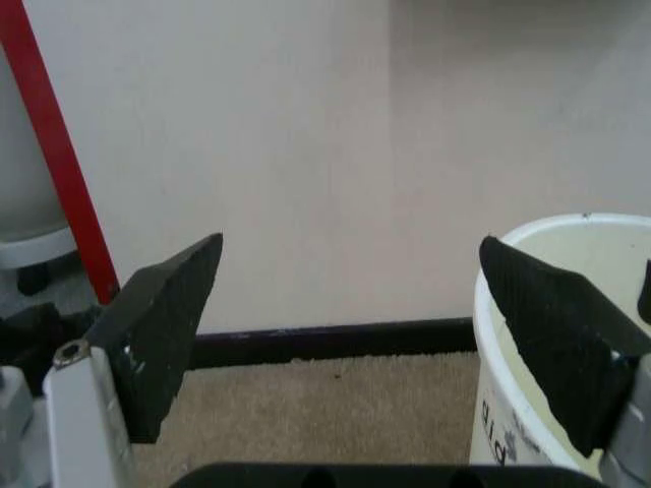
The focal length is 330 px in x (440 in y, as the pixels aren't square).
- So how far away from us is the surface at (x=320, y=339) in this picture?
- It's roughly 55.0 cm from the lens.
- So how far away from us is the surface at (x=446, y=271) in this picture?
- It's roughly 50.7 cm from the lens.
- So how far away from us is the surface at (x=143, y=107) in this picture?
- It's roughly 41.4 cm from the lens.
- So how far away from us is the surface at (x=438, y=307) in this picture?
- It's roughly 53.3 cm from the lens.
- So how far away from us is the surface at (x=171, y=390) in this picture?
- It's roughly 9.0 cm from the lens.
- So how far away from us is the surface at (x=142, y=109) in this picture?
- It's roughly 41.6 cm from the lens.
